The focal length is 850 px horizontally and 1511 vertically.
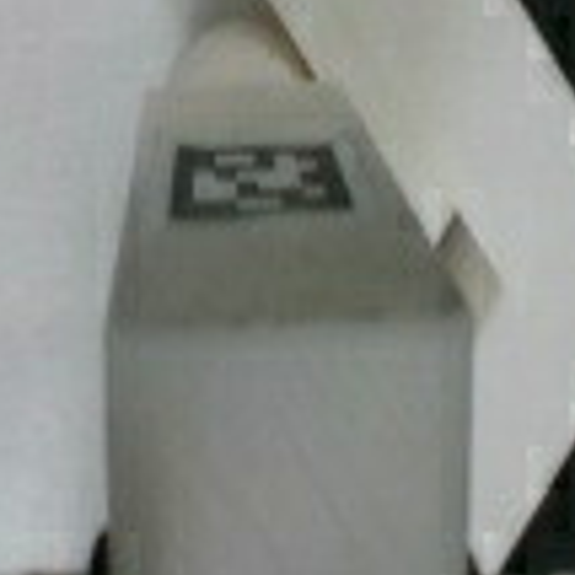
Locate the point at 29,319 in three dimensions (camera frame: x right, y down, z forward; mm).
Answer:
(-51, 4, 164)

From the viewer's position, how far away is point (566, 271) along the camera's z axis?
0.465 feet

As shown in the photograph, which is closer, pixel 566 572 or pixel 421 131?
pixel 421 131

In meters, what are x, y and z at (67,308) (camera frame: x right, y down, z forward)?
(-0.043, 0.002, 0.164)

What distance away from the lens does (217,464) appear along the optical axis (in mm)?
67

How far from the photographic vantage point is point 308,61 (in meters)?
0.13

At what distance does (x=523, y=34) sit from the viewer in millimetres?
134

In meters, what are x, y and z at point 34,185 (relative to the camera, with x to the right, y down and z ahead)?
(-0.048, -0.011, 0.160)

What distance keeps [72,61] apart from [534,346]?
0.09m

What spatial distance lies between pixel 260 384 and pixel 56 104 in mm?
102

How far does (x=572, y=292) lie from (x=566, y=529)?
48 millimetres

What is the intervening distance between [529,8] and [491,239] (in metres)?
0.04

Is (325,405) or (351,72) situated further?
(351,72)

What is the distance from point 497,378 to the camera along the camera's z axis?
0.14m

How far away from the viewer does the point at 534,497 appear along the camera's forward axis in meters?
0.15

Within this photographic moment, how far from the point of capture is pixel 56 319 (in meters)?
0.16

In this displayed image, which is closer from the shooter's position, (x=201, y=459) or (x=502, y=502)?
(x=201, y=459)

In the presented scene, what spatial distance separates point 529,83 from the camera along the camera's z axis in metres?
0.14

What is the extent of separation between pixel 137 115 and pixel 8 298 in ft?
0.11

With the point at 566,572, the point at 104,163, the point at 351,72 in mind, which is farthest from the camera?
the point at 566,572

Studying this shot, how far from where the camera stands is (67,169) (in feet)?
0.52

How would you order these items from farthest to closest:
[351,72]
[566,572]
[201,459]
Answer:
[566,572], [351,72], [201,459]
